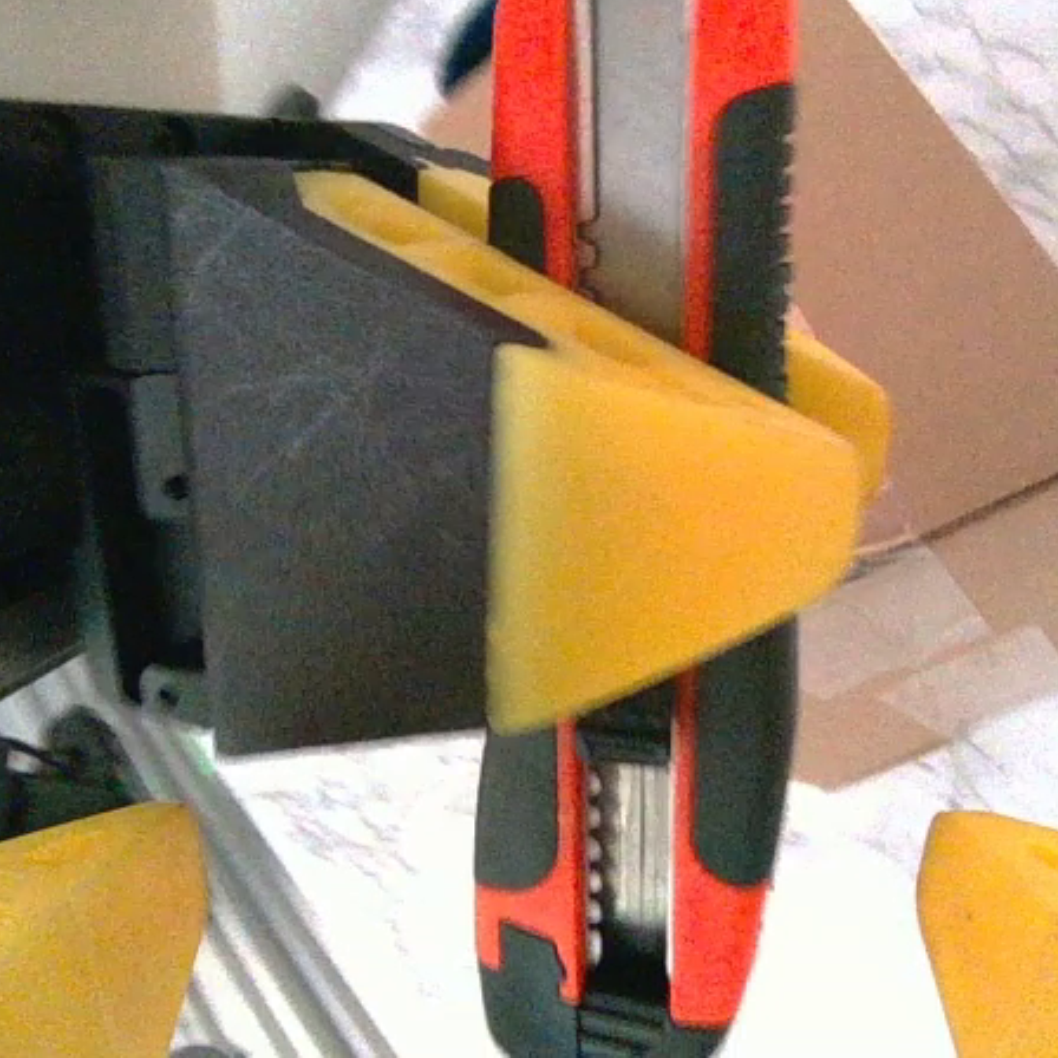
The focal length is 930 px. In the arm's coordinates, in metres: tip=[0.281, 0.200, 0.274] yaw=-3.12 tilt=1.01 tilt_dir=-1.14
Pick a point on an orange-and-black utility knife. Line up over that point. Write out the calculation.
Orange-and-black utility knife: pixel (643, 53)
Where the gripper would land: (678, 876)
Offset right in the picture ≈ 0.027 m (as if seen from straight overhead; perspective puts the point's pixel left of the landing spot)
Offset up in the picture ≈ 0.070 m
Picture right, in the arm's axes = (cos(yaw), sin(yaw)) = (cos(-3.12), sin(-3.12)) = (-1.000, -0.022)
Picture up, in the arm's axes = (-sin(yaw), cos(yaw)) = (0.022, -1.000)
Move = offset right × picture right + offset up × picture up = 0.027 × (-1.000, -0.022) + 0.070 × (0.022, -1.000) = (-0.025, -0.071) m
Goal = tip + move = (0.281, 0.200) + (-0.025, -0.071) = (0.256, 0.129) m
Distance to move = √((-0.025)² + (-0.071)²) = 0.075 m
Lined up to begin with (within 0.02 m)? 0.075 ≥ 0.02, so no
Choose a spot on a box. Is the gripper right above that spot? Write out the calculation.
Box: pixel (1021, 567)
Where the gripper would land: (678, 876)
Offset right in the picture ≈ 0.036 m
Offset up in the picture ≈ 0.068 m
Picture right, in the arm's axes = (cos(yaw), sin(yaw)) = (cos(-3.12), sin(-3.12)) = (-1.000, -0.022)
Picture up, in the arm's axes = (-sin(yaw), cos(yaw)) = (0.022, -1.000)
Move = offset right × picture right + offset up × picture up = 0.036 × (-1.000, -0.022) + 0.068 × (0.022, -1.000) = (-0.035, -0.069) m
Goal = tip + move = (0.281, 0.200) + (-0.035, -0.069) = (0.246, 0.131) m
Distance to move = √((-0.035)² + (-0.069)²) = 0.077 m
Lined up (within 0.02 m)? 0.077 ≥ 0.02, so no
